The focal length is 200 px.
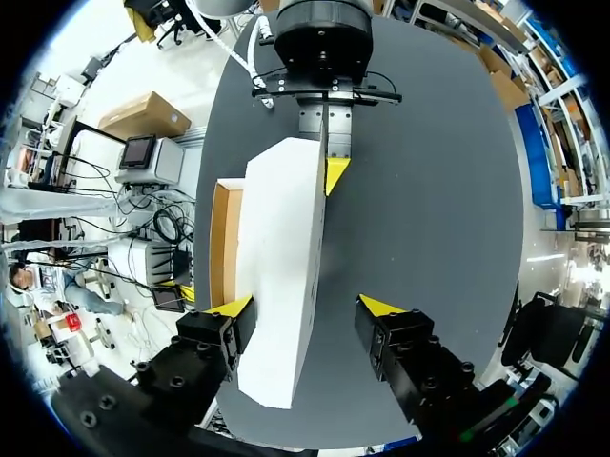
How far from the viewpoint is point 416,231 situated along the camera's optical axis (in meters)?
0.277

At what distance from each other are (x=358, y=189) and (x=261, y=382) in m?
0.264

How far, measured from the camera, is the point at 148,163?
0.738 meters

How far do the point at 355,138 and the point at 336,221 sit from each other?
0.431 ft

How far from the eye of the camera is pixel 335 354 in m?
0.284

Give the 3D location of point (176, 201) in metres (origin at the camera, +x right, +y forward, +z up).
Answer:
(-0.727, 0.943, 0.154)

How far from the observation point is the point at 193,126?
3.450 ft

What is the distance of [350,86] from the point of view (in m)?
0.135

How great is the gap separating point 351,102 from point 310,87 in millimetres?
37

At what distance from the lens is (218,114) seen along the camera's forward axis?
287 millimetres

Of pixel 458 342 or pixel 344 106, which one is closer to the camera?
pixel 344 106

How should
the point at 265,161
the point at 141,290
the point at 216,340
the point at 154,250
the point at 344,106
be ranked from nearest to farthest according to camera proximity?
the point at 216,340
the point at 265,161
the point at 344,106
the point at 154,250
the point at 141,290

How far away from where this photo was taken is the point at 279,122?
0.283 metres

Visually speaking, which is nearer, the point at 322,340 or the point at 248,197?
the point at 248,197

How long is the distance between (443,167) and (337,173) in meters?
0.239

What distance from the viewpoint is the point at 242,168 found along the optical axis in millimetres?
286

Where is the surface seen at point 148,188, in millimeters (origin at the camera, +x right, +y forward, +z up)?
(-942, 896, 243)

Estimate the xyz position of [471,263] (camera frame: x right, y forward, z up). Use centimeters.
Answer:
(30.0, 27.3, -6.3)

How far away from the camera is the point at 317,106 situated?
15.6 centimetres

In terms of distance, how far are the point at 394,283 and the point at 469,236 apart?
0.172 m

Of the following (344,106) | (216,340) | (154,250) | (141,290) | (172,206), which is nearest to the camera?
(216,340)

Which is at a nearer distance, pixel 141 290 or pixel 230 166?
pixel 230 166

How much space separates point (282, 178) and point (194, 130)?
1.276 m
